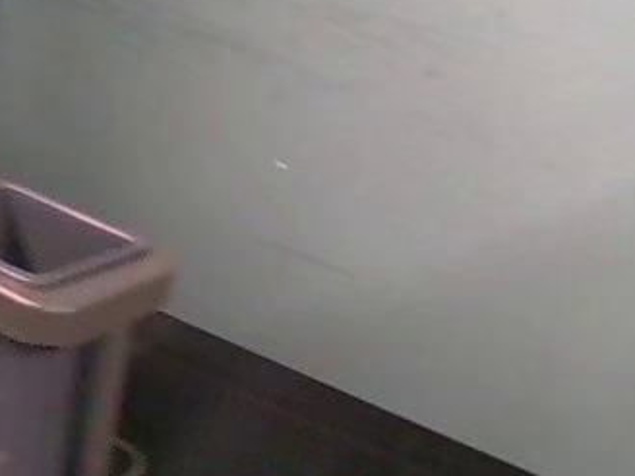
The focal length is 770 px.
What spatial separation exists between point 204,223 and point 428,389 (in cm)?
31.4

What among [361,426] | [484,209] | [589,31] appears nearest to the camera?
[361,426]

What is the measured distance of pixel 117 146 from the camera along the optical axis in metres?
0.899

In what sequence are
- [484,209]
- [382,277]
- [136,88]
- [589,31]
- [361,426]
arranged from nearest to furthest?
1. [361,426]
2. [589,31]
3. [484,209]
4. [382,277]
5. [136,88]

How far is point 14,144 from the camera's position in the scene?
95.7 cm

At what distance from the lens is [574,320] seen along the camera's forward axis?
29.13 inches

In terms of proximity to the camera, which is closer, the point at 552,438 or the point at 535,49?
the point at 535,49

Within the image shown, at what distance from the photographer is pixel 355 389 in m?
0.857

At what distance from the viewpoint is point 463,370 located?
2.626ft

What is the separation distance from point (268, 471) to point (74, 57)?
63.1 cm

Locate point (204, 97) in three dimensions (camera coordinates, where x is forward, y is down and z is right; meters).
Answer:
(0.838, -0.153, -0.123)

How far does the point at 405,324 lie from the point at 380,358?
0.053 m

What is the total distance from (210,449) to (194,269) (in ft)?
1.611

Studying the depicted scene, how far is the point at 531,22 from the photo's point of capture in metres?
0.686

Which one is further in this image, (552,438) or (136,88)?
(136,88)

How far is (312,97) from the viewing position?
788mm

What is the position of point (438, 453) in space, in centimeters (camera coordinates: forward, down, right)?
(46.4, 13.2, 7.4)

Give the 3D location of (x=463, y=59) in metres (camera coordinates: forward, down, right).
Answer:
(0.719, -0.170, 0.139)

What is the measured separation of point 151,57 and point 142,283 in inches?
26.33

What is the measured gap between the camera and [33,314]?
0.201 metres

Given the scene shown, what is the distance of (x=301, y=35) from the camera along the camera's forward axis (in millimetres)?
777

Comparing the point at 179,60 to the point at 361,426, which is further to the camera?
the point at 179,60

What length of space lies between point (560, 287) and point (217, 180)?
386 mm
